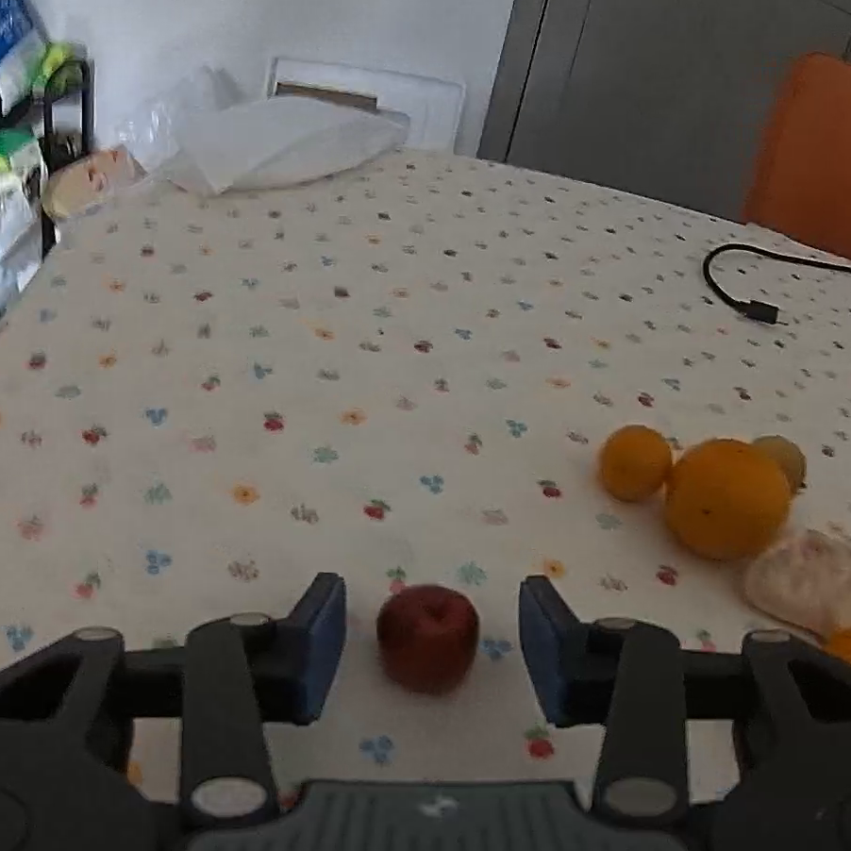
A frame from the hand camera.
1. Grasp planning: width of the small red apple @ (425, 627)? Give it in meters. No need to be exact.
0.02 meters
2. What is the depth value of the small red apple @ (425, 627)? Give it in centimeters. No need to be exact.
15 centimeters
